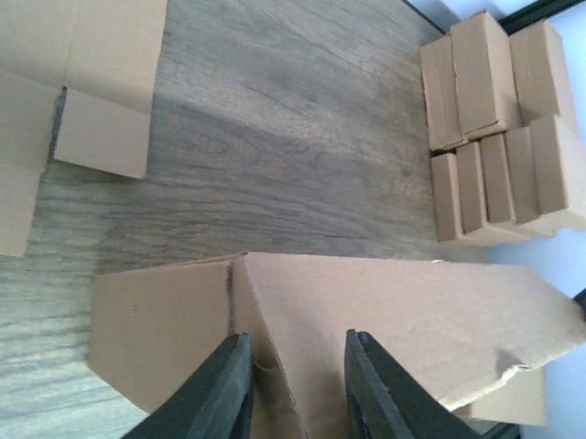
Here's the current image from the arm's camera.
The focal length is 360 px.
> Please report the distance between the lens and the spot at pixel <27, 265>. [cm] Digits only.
21.9
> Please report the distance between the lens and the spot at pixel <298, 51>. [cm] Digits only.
40.8
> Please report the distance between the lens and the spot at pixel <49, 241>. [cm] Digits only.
22.8
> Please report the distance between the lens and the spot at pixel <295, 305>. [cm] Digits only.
11.4
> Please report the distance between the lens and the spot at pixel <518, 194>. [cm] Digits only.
49.8
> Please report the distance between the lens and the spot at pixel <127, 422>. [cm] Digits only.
24.2
